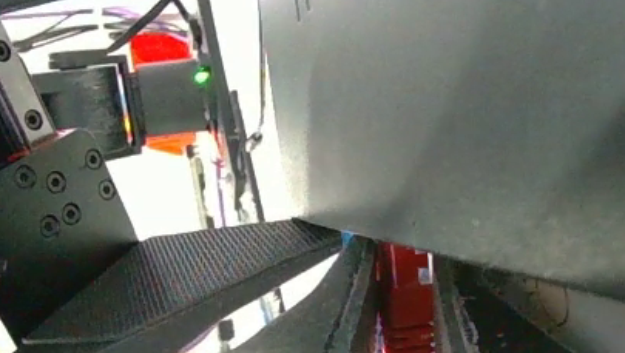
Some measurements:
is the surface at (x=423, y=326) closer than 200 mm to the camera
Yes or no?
yes
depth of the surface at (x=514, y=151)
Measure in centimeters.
It's 6.3 cm away.
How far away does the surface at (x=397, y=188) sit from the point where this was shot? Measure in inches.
3.9 in from the camera.
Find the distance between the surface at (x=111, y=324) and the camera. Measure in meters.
The surface at (x=111, y=324) sits about 0.169 m away.
